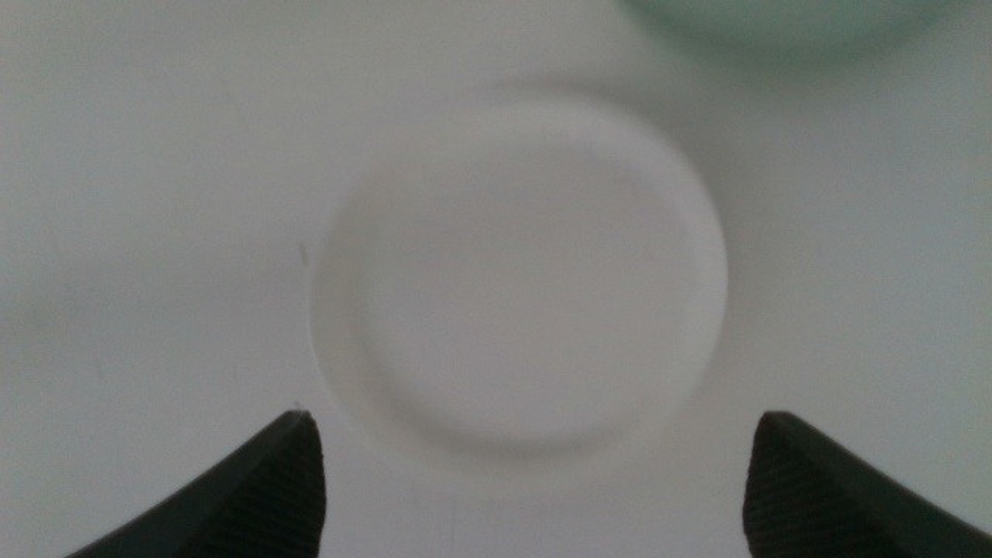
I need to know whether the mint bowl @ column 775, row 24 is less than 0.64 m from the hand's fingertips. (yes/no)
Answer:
yes
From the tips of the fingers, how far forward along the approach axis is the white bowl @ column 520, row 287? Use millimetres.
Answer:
198 mm
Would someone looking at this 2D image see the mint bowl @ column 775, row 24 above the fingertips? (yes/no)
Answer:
yes
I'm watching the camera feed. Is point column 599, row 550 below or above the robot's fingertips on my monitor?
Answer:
below
